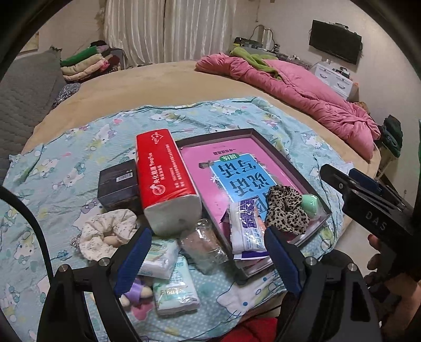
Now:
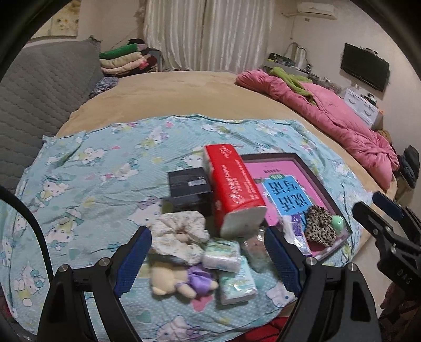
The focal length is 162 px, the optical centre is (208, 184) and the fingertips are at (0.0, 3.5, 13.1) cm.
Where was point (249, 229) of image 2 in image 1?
[186, 223]
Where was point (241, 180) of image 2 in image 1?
[167, 167]
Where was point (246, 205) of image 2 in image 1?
[168, 196]
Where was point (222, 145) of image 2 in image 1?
[155, 132]
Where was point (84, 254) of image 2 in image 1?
[41, 265]
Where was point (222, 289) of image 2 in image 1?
[155, 298]
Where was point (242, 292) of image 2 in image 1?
[178, 302]
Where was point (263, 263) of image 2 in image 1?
[208, 263]
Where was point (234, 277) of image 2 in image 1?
[167, 283]
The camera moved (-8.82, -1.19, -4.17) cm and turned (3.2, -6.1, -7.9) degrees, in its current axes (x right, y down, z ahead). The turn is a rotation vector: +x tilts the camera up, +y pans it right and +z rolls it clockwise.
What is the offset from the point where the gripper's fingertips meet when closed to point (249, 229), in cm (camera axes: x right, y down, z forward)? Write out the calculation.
In image 1: (186, 223)
Lens distortion: small
Without the rotation = (186, 223) rotated by (-3.2, 6.1, 7.9) degrees = (197, 230)
Parallax in x = 197 − 249 = -52 px
Pixels from centre = 197 − 208 = -11 px
Depth = (focal length × move right − pixels from centre × move ahead) ÷ parallax = (162 × (-8.82) − (-11) × (-4.17)) ÷ (-52) = (-1428.84 − 45.87) ÷ (-52) = -1474.71 ÷ (-52) = 28.4 cm
Right of the camera ≈ 7.5 cm
Down from the camera ≈ 8.3 cm
Offset = (right, down, depth) − fingertips = (7.5, 8.3, 28.4) − (0.0, 3.5, 13.1) = (7.5, 4.8, 15.3) cm
If I closed now, would that point be between the fingertips? no
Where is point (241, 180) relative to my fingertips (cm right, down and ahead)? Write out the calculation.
In image 1: (167, 167)
Lens distortion: small
Without the rotation = (167, 167) rotated by (-3.2, 6.1, 7.9) degrees = (187, 172)
Parallax in x = 187 − 241 = -54 px
Pixels from centre = 187 − 208 = -21 px
Depth = (focal length × move right − pixels from centre × move ahead) ÷ parallax = (162 × (-8.82) − (-21) × (-4.17)) ÷ (-54) = (-1428.84 − 87.57) ÷ (-54) = -1516.41 ÷ (-54) = 28.1 cm
Right of the camera = (x − centre x) × depth ÷ focal length = (241 − 208) × 28.1 ÷ 162 = 5.7 cm
Down from the camera = (y − centre y) × depth ÷ focal length = (180 − 184) × 28.1 ÷ 162 = -0.7 cm
Offset = (right, down, depth) − fingertips = (5.7, -0.7, 28.1) − (0.0, 3.5, 13.1) = (5.7, -4.2, 15.0) cm
If I closed now, would that point be between the fingertips? no
